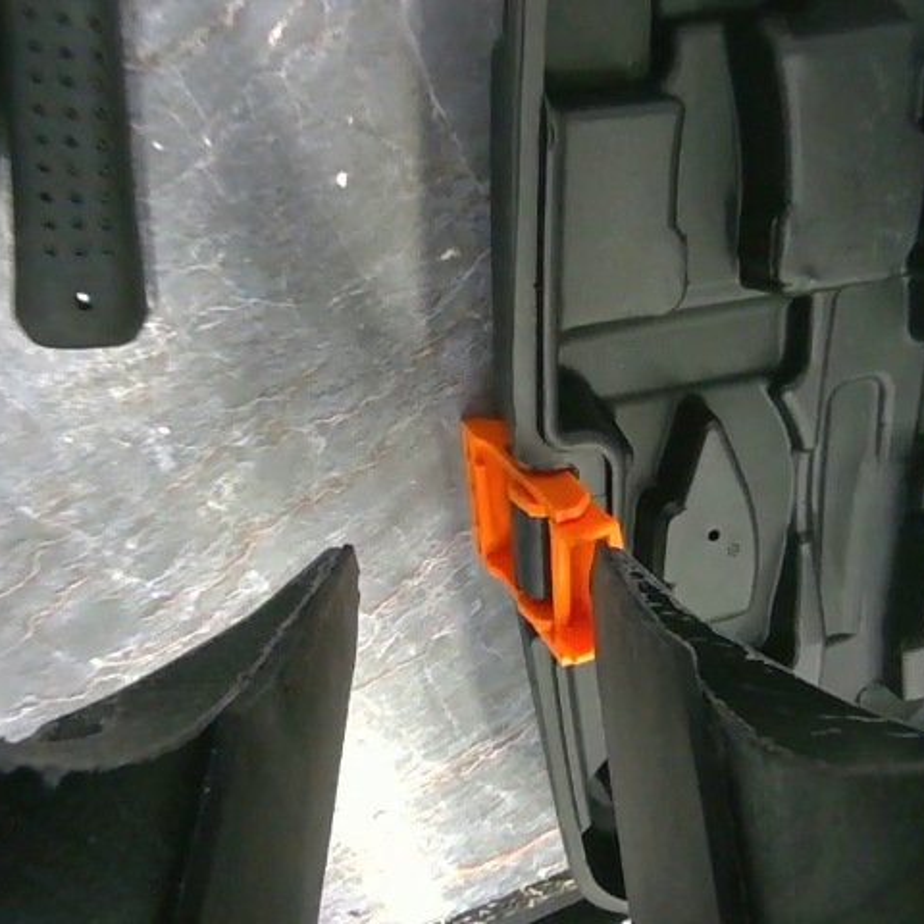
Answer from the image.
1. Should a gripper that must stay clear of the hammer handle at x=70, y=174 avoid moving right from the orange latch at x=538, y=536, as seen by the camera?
no
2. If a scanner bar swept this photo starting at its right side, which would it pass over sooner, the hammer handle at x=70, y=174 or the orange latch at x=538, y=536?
the orange latch
